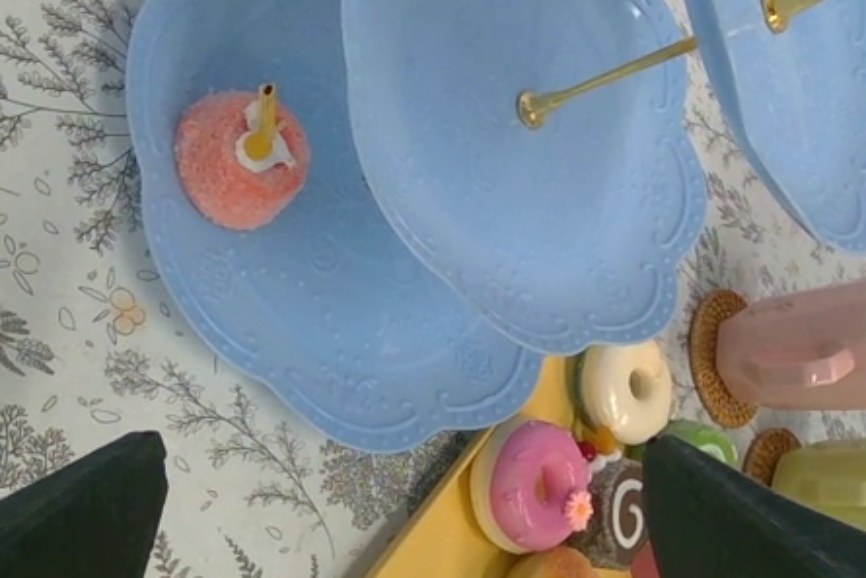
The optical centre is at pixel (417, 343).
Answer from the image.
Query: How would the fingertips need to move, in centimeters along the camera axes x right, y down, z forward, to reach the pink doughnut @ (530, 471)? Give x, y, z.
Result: [5.8, 4.4, 26.0]
